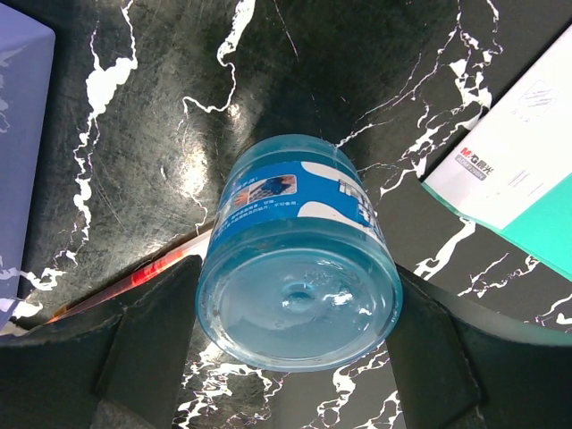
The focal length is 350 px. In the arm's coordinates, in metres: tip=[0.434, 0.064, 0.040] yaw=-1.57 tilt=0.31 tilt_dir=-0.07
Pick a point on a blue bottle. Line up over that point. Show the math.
Blue bottle: at (298, 295)
Spot straight below the gripper: (285, 263)
Error right in the picture ≈ 0.004 m
Error up in the picture ≈ 0.022 m, after correcting for the viewing angle (in raw pixels, the point is below the landing spot)
Picture right, in the arm's axes = (cos(yaw), sin(yaw)) = (cos(-1.57), sin(-1.57)) = (0.001, -1.000)
Picture up, in the arm's axes = (-sin(yaw), cos(yaw)) = (1.000, 0.001)
Move = error right * picture right + error up * picture up = 0.004 * (0.001, -1.000) + 0.022 * (1.000, 0.001) = (0.022, -0.004) m
New position = tip + move = (0.434, 0.064) + (0.022, -0.004) = (0.456, 0.060) m
Distance to move = sqrt(0.022^2 + (-0.004)^2) = 0.022 m
Lined up to begin with (within 0.02 m)? 0.022 >= 0.02, so no
